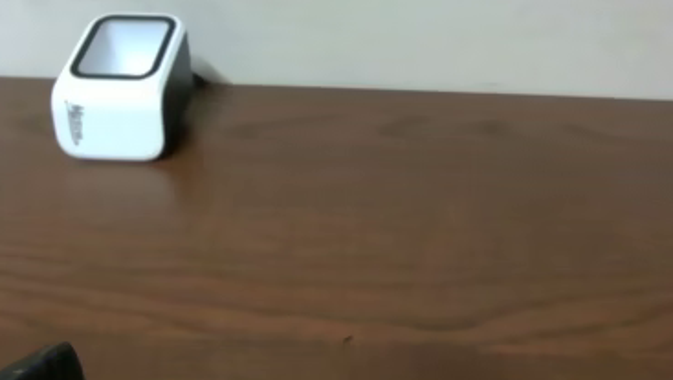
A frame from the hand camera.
The distance from the camera to the point at (492, 72) is 583 mm.
Between the point at (618, 300) and the point at (587, 39), the nearer to the camera turns out to be the point at (618, 300).
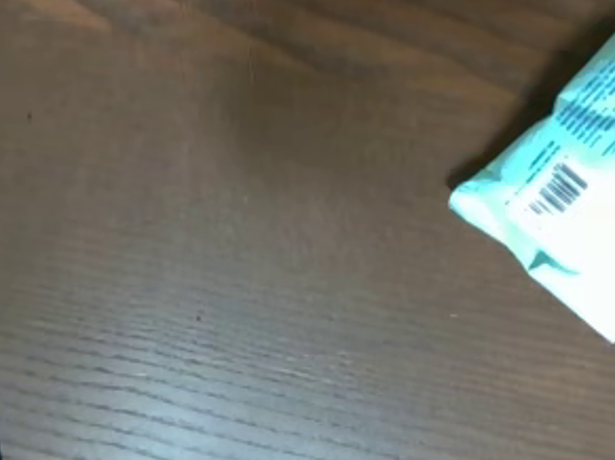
The distance from the camera to the point at (597, 51) is 263 mm.
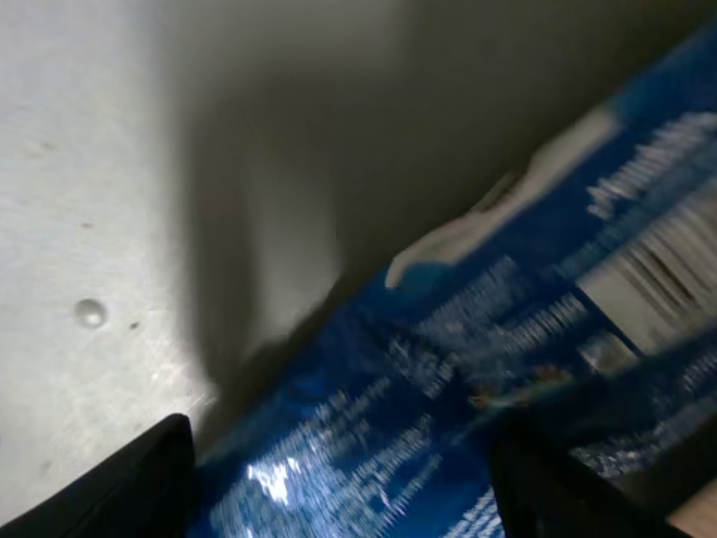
The distance from the camera to the point at (179, 426) is 92 mm.
